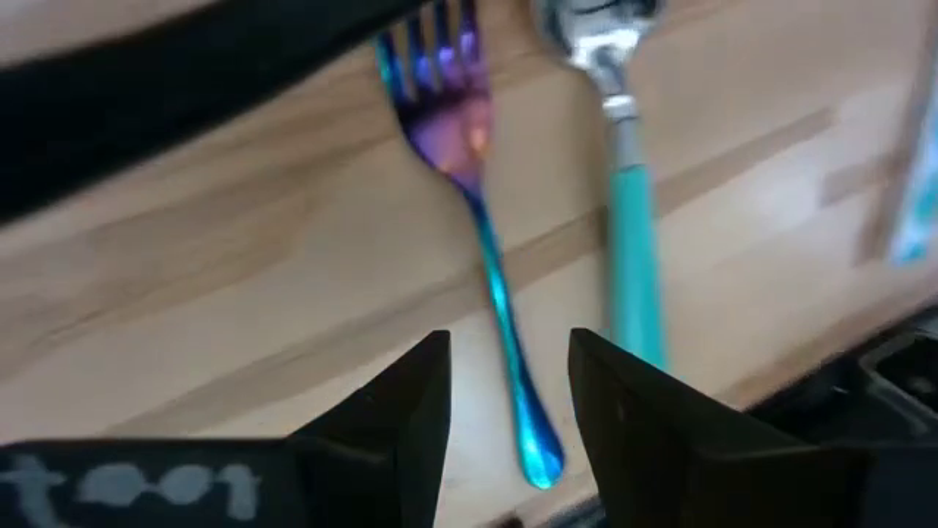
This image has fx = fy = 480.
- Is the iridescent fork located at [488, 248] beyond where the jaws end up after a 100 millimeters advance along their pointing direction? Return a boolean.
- false
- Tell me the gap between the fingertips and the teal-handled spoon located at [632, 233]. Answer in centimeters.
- Approximately 6.5 centimeters.
